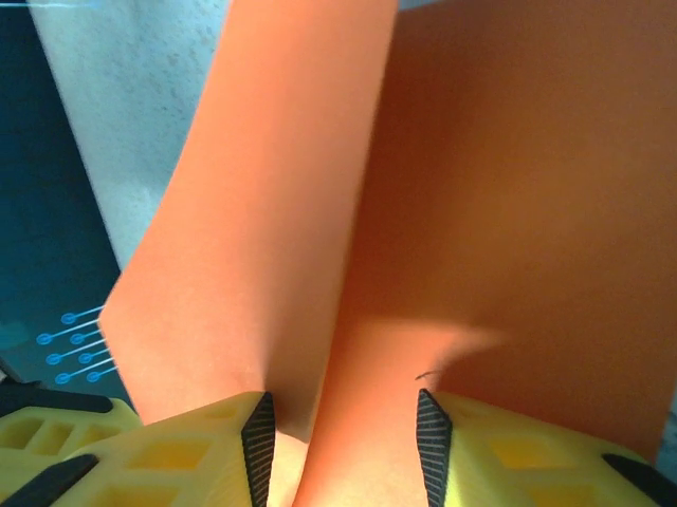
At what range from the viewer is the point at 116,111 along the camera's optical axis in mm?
298

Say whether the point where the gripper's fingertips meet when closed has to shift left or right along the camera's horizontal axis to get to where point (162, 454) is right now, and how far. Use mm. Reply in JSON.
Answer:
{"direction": "left", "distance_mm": 32}

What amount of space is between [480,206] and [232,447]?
60 mm

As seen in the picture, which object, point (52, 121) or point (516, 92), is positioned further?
point (52, 121)

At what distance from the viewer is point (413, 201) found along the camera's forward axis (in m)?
0.089

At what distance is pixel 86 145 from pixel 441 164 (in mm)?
546

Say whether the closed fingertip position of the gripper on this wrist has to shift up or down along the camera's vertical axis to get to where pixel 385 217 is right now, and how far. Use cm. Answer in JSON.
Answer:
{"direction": "up", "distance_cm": 4.4}

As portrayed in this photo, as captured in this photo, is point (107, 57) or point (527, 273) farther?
point (107, 57)

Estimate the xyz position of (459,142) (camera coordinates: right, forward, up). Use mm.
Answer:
(22, 76, 21)

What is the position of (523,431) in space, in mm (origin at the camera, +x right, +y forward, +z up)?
(31, 70, -30)

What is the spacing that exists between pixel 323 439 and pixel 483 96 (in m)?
0.109

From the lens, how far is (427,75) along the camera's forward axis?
0.252ft

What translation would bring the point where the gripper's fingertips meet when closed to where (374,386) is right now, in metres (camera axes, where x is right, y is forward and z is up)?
(0.008, 0.020, 0.000)

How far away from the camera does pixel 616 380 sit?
6.6cm

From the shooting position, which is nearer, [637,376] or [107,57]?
[637,376]

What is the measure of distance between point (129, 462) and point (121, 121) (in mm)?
300

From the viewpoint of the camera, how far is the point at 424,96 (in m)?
0.079

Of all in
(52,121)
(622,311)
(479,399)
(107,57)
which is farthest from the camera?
(52,121)

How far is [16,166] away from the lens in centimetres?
55.9

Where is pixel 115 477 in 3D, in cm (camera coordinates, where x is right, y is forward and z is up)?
(-3.1, 5.7, -3.1)

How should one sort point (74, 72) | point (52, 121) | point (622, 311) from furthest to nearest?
point (52, 121) > point (74, 72) > point (622, 311)

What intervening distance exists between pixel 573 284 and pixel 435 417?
0.035m

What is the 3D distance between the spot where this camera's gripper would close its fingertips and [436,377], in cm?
2.3

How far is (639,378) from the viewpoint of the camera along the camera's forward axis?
0.208 ft

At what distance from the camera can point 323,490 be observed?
0.448 ft

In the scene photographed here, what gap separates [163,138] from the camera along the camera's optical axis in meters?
0.225

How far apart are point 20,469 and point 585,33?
0.159m
